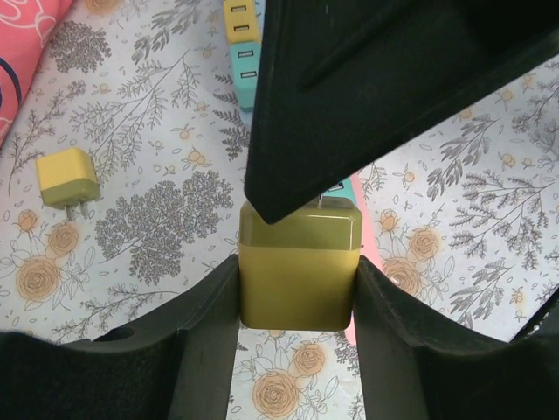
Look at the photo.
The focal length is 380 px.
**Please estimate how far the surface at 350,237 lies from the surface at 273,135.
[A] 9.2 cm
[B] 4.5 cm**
B

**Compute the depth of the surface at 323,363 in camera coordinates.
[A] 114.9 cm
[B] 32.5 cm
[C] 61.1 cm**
B

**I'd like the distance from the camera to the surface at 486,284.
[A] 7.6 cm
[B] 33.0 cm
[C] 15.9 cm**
B

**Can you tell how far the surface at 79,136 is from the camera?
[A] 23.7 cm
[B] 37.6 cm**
B

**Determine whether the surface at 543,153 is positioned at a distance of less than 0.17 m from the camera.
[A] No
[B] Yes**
A

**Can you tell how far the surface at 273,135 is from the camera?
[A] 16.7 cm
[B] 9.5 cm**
B

